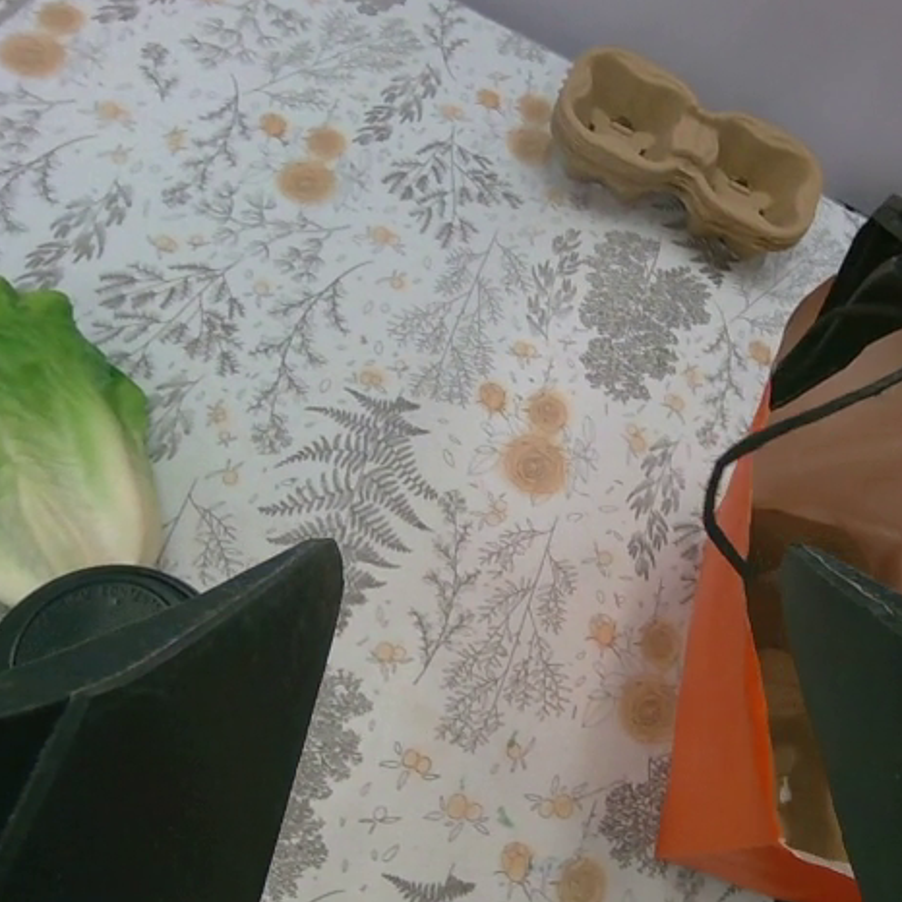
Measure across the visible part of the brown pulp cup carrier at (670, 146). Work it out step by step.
Actual size ≈ 21.3 cm
Opposite edges: (561, 95), (813, 214)
Apparent size = sqrt((813 - 561)^2 + (214 - 95)^2) = 279 px
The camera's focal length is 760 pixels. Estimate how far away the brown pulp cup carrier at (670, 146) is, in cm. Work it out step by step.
Distance from the camera = focal length * actual size / apparent size = 760 * 21.3 / 279 = 58.0 cm
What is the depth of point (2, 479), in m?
0.34
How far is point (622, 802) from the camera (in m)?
0.44
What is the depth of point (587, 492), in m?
0.51
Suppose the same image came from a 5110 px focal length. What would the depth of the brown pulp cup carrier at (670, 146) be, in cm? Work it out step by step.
Distance from the camera = focal length * actual size / apparent size = 5110 * 21.3 / 279 = 390.1 cm
